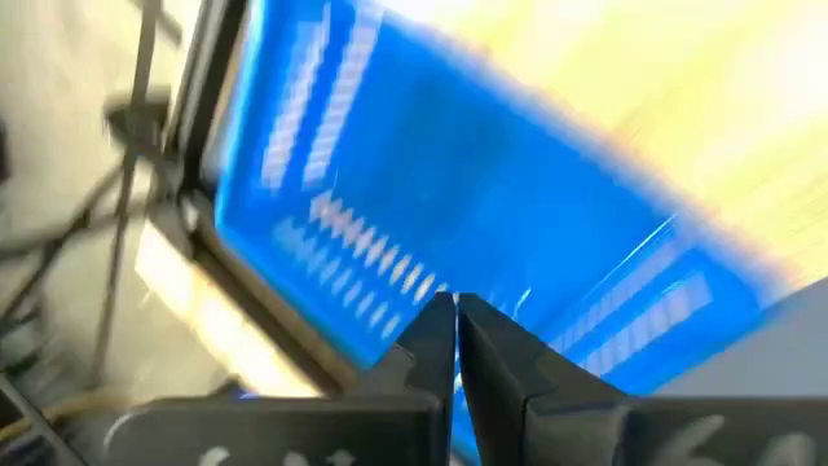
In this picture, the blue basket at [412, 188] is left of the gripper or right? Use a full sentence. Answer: To reach the blue basket at [412, 188], the hand has to go left.
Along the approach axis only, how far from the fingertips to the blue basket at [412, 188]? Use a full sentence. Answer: Measured along the approach axis, the fingertips are short of the blue basket at [412, 188] by 93 mm.
